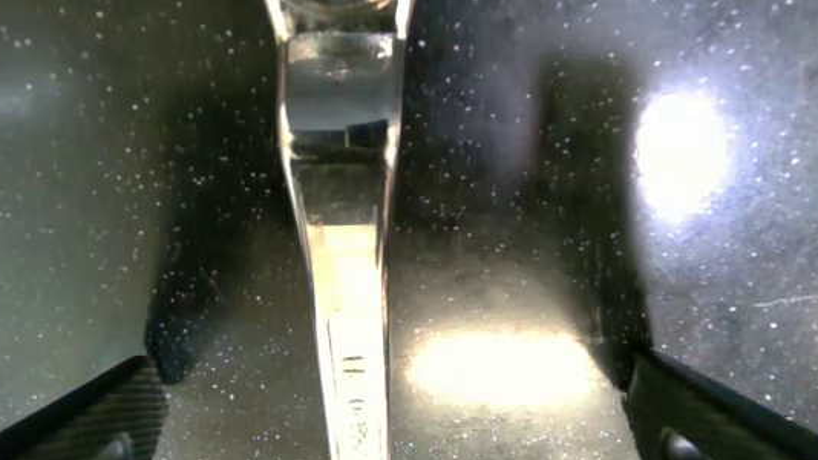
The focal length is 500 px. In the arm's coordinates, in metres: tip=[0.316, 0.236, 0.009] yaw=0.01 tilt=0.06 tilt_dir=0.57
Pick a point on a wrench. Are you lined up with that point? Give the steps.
Wrench: at (339, 170)
Going straight down, the gripper lands at: (383, 388)
Gap right in the picture ≈ -0.007 m
Gap up in the picture ≈ 0.046 m
Picture right, in the arm's axes = (cos(yaw), sin(yaw)) = (cos(0.01), sin(0.01)) = (1.000, 0.010)
Picture up, in the arm's axes = (-sin(yaw), cos(yaw)) = (-0.010, 1.000)
Move = gap right * picture right + gap up * picture up = -0.007 * (1.000, 0.010) + 0.046 * (-0.010, 1.000) = (-0.007, 0.046) m
Goal = tip + move = (0.316, 0.236) + (-0.007, 0.046) = (0.309, 0.282) m
Distance to move = sqrt((-0.007)^2 + 0.046^2) = 0.047 m
Lined up (within 0.02 m)? 0.047 >= 0.02, so no
